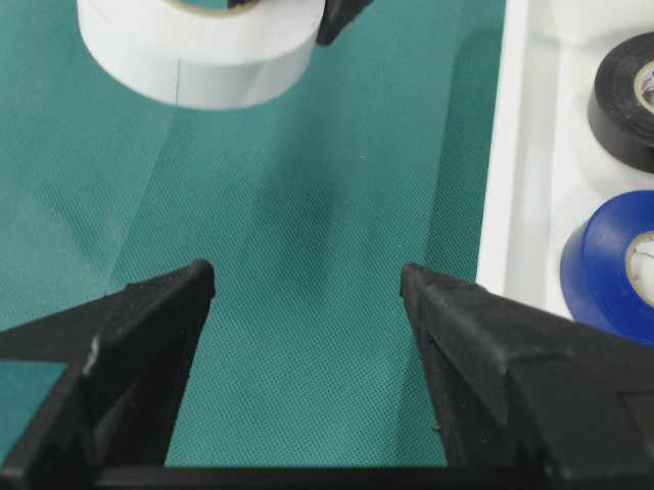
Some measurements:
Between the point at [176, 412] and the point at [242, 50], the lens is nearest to the point at [176, 412].
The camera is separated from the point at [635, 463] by 3.1 inches.
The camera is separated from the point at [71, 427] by 3.2 inches.
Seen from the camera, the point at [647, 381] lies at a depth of 3.3 inches.
